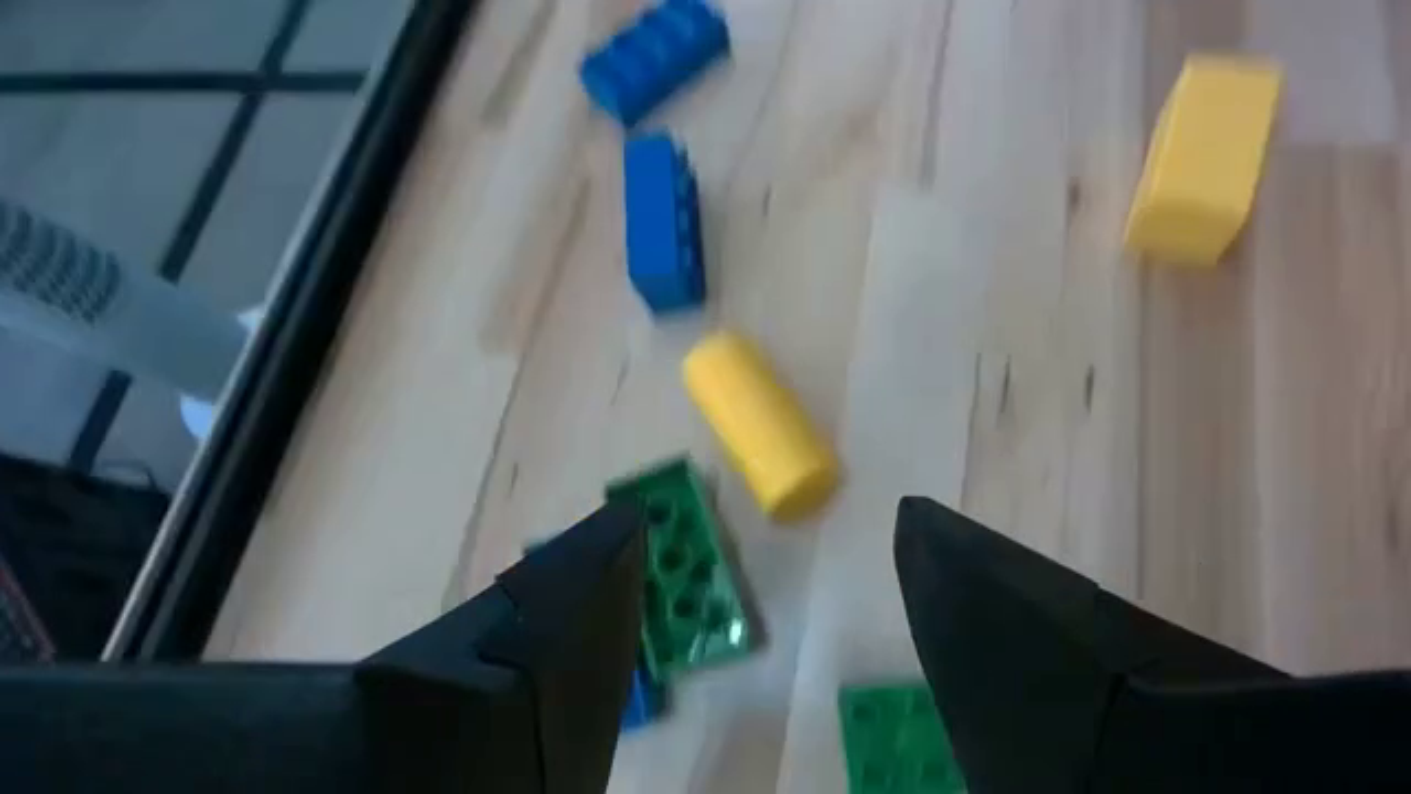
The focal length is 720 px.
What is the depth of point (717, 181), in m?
0.31
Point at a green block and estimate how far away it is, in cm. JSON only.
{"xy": [688, 565], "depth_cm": 23.1}
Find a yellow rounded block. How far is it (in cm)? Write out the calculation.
Pixel: (757, 424)
Edges: (724, 449), (797, 400)
Size in the image = √((797 - 724)² + (449 - 400)²) = 88 px
Actual size ≈ 3.0 cm
Depth = focal length × actual size / size in the image = 720 × 3.0 / 88 = 24.5 cm
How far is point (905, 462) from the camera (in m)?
0.25
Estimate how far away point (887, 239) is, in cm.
28.1
